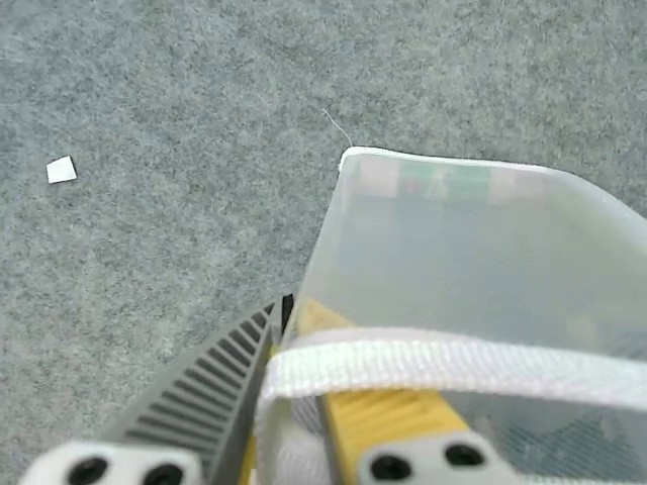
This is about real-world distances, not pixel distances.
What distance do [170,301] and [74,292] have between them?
0.053m

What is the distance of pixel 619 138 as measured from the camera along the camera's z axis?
29.0 centimetres

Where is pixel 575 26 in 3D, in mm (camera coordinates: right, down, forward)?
(159, -127, 278)

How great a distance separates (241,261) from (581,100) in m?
0.230

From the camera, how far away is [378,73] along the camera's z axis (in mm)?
268

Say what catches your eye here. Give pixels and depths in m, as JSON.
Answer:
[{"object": "pouch", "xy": [455, 254], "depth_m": 0.207}]

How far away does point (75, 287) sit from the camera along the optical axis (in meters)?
0.263

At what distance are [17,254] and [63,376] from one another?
75 mm

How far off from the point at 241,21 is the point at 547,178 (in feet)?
0.596

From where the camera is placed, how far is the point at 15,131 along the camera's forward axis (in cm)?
25.0

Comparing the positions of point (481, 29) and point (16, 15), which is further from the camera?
point (481, 29)

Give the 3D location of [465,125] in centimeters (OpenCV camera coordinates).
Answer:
(9.1, -6.7, 27.7)

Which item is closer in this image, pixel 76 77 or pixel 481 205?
pixel 481 205

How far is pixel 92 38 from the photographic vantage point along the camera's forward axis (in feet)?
0.815

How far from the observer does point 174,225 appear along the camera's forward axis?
0.265 m

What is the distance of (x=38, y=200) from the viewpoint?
25.5 centimetres

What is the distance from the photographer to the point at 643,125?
29.1 centimetres

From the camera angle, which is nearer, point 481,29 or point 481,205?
point 481,205
